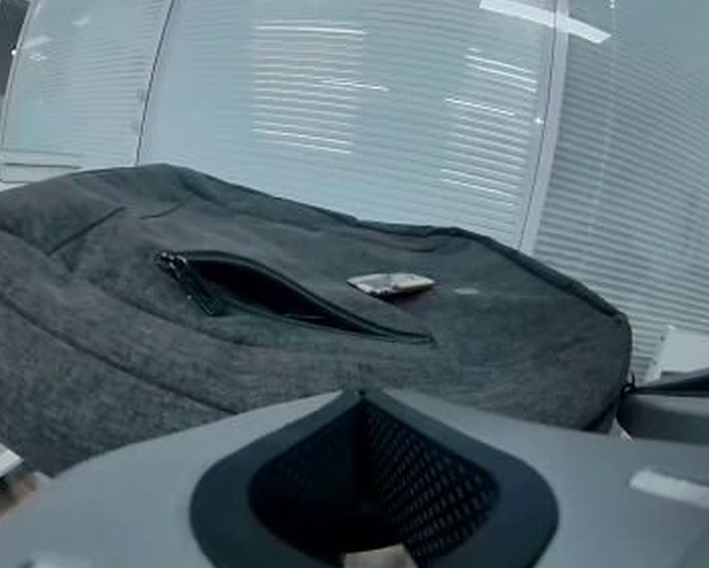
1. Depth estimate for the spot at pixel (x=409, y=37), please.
around 58.3 cm
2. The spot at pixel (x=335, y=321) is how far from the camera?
around 17.3 cm
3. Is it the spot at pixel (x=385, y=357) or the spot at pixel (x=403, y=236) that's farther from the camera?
the spot at pixel (x=403, y=236)
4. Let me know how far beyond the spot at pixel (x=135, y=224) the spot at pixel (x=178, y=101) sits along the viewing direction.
around 55.8 cm
